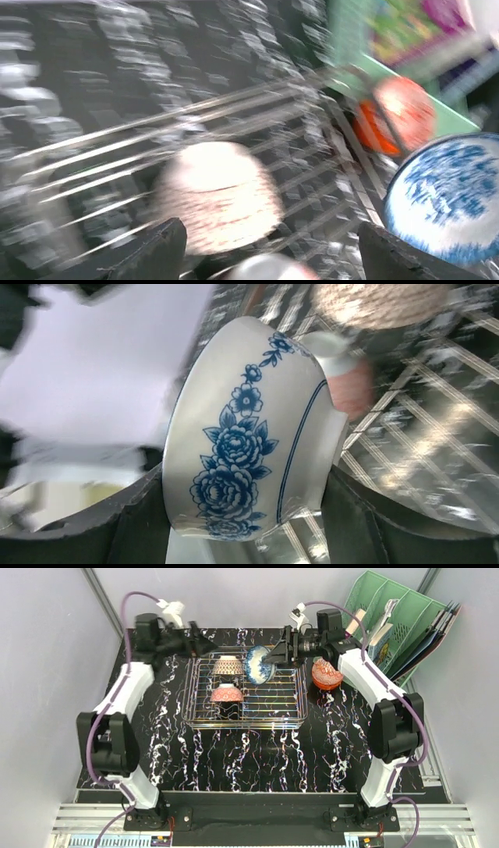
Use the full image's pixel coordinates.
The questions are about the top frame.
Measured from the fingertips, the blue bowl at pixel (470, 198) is 8.3 inches away.
